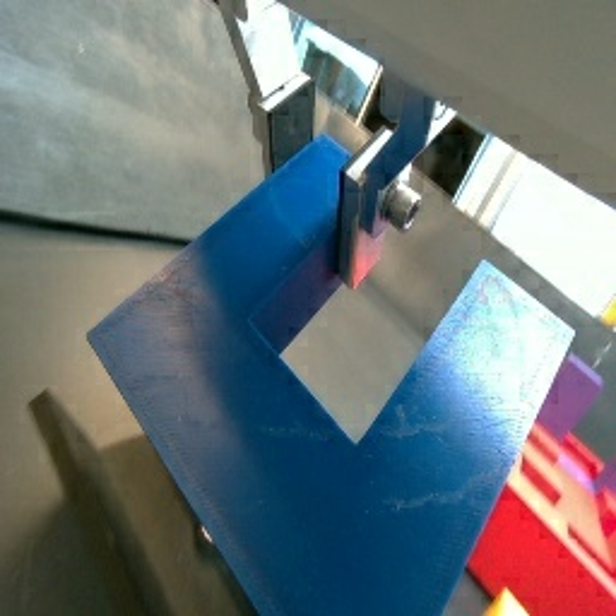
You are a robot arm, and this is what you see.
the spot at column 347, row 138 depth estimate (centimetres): 60.9
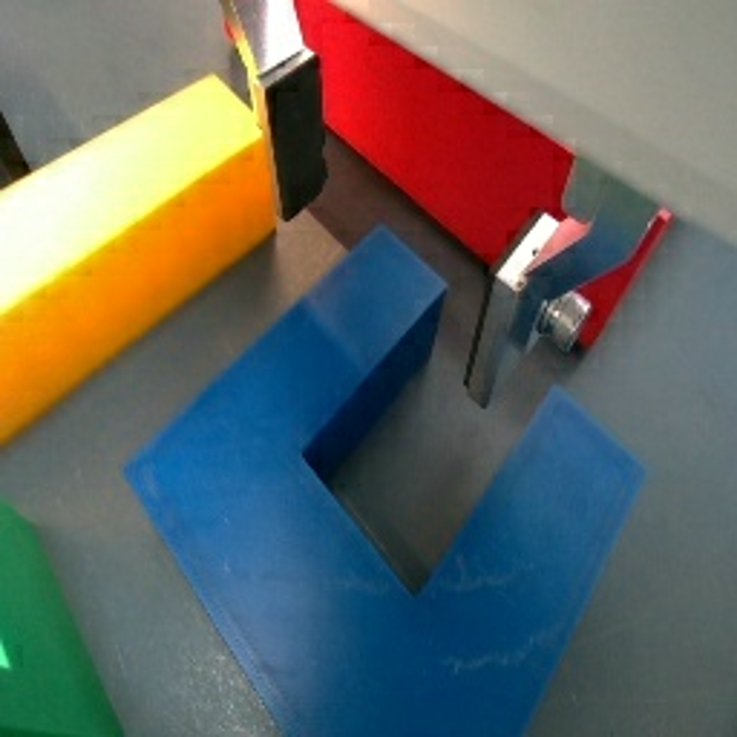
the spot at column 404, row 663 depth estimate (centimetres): 9.8
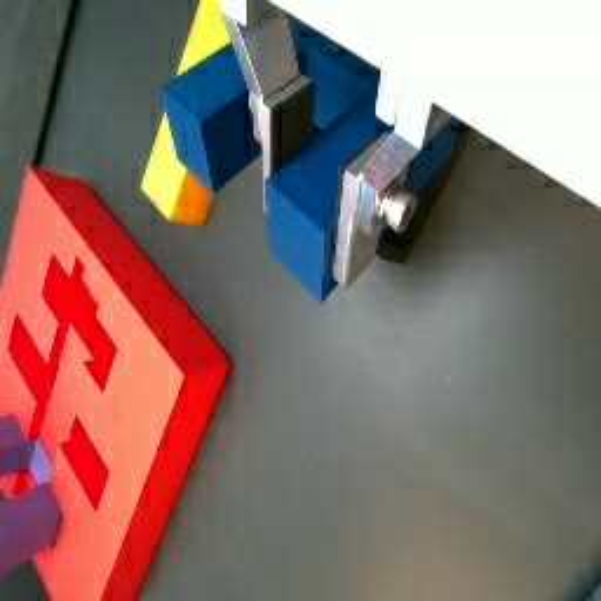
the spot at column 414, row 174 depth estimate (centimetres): 16.4
